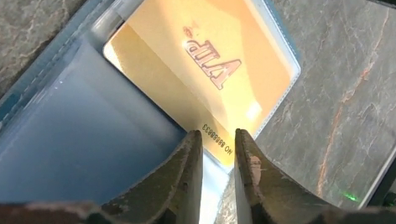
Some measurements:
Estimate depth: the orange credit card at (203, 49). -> 14.1 cm.
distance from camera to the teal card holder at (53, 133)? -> 11.1 cm.
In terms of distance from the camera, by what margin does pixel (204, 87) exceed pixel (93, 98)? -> 2.8 cm.
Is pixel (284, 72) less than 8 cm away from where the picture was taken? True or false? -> False.
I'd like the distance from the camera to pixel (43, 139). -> 11.0 cm.
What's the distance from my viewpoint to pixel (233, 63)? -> 15.4 cm.
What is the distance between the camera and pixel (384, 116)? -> 31.9 cm.
